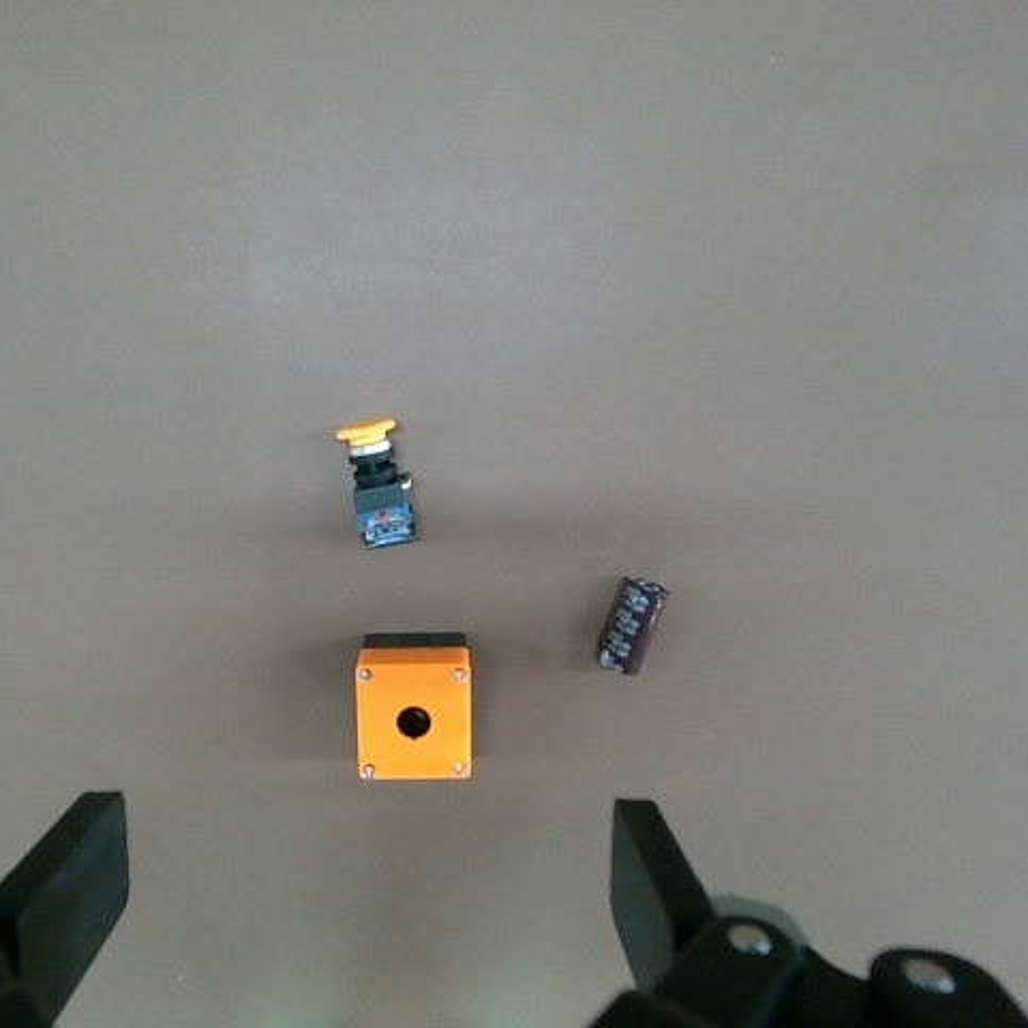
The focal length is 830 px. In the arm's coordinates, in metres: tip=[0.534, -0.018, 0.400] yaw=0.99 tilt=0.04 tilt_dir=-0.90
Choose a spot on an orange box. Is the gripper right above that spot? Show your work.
Orange box: at (414, 679)
Where the gripper would land: (417, 513)
Gap right in the image ≈ -0.003 m
Gap up in the image ≈ -0.096 m
Image right, in the arm's axes = (cos(yaw), sin(yaw)) = (cos(0.99), sin(0.99)) = (0.549, 0.836)
Image up, in the arm's axes = (-sin(yaw), cos(yaw)) = (-0.836, 0.549)
Move = gap right · image right + gap up · image up = -0.003 · (0.549, 0.836) + (-0.096) · (-0.836, 0.549) = (0.079, -0.055) m
Target = tip + move = (0.534, -0.018) + (0.079, -0.055) = (0.613, -0.073) m
Distance to move = √(0.079² + (-0.055)²) = 0.096 m
Lined up (within 0.02 m)? 0.096 ≥ 0.02, so no
